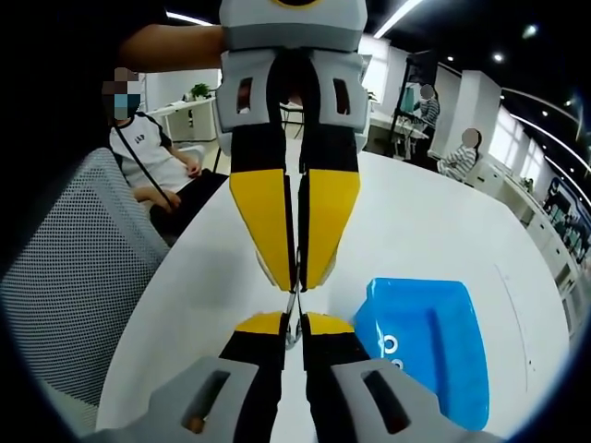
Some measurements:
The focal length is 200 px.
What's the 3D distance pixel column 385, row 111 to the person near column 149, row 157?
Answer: 405.1 centimeters
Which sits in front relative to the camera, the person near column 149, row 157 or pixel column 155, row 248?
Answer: Pixel column 155, row 248 sits closer.
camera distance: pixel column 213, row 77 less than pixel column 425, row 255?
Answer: no
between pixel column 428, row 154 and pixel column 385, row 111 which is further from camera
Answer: Pixel column 385, row 111, I'd say.
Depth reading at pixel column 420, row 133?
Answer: 160.7 centimeters, roughly.
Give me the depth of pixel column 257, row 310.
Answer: Approximately 17.1 centimeters.
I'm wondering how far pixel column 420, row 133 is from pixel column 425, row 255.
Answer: ~204.6 centimeters
